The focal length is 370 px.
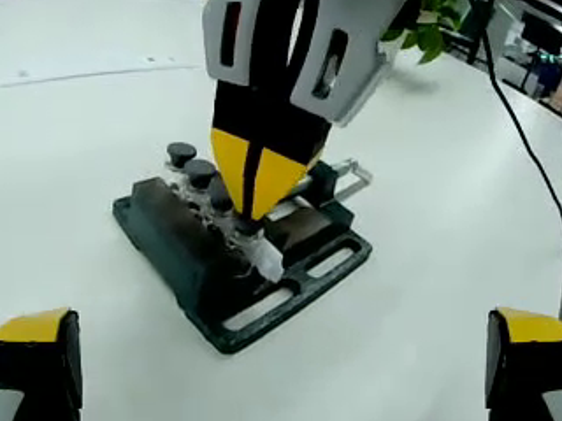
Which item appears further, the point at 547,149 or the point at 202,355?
the point at 547,149

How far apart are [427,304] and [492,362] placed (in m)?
0.18

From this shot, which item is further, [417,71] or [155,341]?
[417,71]

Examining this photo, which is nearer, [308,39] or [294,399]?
[308,39]

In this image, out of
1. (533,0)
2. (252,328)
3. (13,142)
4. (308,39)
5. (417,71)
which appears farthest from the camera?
(533,0)

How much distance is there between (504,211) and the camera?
1.370ft

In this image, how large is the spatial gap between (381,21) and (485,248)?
307mm

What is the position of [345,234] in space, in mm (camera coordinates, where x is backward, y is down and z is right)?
(-288, 19, 50)

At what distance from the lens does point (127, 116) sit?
0.35m

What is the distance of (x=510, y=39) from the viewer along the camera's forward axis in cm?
410.8

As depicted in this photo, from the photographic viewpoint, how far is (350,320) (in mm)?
233

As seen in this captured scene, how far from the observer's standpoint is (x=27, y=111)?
308 mm

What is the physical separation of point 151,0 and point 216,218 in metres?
0.92

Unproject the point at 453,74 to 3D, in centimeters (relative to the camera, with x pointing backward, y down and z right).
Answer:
(-115.6, -46.7, 62.3)

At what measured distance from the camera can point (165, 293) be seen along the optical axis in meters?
0.21

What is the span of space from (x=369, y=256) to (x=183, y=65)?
1.297 feet

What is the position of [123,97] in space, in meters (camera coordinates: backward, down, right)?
(-0.385, -0.126, -0.182)

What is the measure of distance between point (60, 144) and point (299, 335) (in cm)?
25.5

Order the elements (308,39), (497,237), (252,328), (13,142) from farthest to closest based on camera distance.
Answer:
(497,237) → (13,142) → (252,328) → (308,39)

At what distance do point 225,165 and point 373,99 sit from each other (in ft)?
1.69

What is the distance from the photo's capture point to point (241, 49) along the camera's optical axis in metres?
0.14

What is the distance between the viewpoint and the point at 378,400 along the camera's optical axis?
0.621ft

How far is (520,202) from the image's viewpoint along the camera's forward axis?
0.45 meters
